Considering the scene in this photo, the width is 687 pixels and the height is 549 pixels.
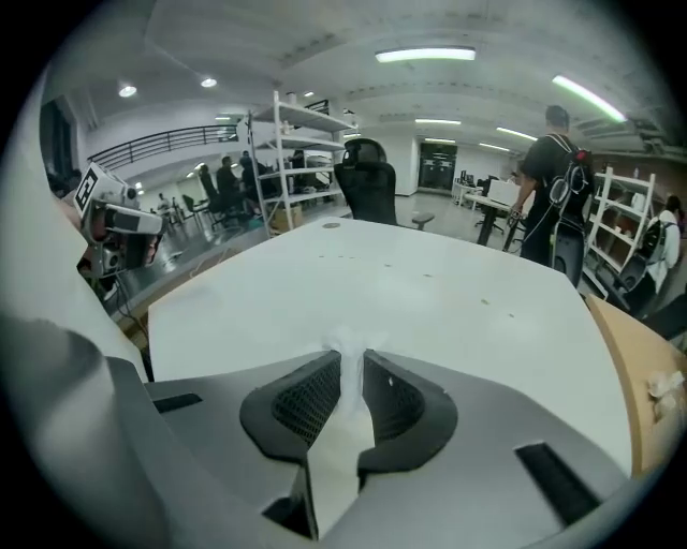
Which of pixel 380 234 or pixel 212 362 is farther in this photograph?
pixel 380 234

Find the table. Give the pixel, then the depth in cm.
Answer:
[429,311], 19.6 cm

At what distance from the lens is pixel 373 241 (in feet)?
1.247

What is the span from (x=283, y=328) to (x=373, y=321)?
108 mm

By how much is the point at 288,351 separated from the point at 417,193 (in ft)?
22.615

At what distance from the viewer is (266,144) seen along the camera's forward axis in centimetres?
164.8

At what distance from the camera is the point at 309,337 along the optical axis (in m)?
0.173

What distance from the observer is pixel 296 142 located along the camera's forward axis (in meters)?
1.818

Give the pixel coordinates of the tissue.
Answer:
(349, 351)

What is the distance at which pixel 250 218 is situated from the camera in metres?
2.741

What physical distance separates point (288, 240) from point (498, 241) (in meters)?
3.362

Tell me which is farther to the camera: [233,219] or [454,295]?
[233,219]

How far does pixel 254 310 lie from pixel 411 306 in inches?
8.51

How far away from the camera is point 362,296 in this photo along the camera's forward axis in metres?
0.227

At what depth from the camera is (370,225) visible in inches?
18.95

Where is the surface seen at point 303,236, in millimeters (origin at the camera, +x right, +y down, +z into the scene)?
(-130, -100, 431)

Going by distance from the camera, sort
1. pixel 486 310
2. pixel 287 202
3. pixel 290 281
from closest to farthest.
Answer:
1. pixel 486 310
2. pixel 290 281
3. pixel 287 202

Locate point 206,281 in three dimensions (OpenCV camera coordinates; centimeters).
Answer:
(-29.2, 1.8, 26.6)

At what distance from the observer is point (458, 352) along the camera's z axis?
0.475ft
